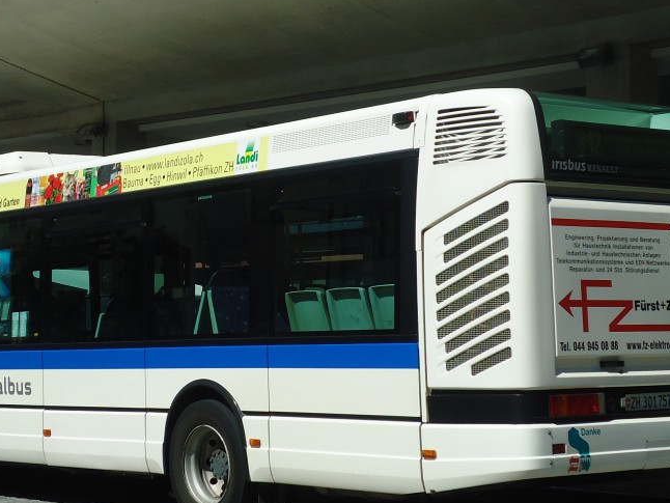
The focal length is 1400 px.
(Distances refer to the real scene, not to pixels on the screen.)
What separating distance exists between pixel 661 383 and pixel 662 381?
0.02 meters

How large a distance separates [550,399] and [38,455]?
5546mm

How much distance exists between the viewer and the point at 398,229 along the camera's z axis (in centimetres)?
944

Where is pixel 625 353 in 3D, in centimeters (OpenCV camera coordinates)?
(189, 66, 921)

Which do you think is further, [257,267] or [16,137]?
[16,137]

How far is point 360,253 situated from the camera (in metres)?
9.72

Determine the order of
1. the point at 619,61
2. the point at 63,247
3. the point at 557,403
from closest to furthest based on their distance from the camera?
the point at 557,403, the point at 63,247, the point at 619,61

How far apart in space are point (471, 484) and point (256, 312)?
2385 millimetres

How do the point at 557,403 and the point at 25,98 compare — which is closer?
the point at 557,403

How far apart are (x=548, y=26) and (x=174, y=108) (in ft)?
19.8

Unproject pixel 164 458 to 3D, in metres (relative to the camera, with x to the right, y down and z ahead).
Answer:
(-1.37, 1.66, 11.20)

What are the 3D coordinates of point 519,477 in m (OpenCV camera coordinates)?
(1.12, 1.38, 8.59)

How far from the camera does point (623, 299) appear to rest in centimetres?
922

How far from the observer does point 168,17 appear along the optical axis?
16.2m

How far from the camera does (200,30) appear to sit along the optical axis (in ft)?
54.5

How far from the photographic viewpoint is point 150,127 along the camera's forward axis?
20.3 m

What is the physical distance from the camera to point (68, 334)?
40.3 ft

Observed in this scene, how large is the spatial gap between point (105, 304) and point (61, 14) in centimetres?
578

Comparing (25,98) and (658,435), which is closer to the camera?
(658,435)

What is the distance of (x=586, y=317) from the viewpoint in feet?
29.5

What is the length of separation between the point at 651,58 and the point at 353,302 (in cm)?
681

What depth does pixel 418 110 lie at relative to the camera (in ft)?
31.1

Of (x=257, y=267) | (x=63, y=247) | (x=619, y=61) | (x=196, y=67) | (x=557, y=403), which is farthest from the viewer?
(x=196, y=67)
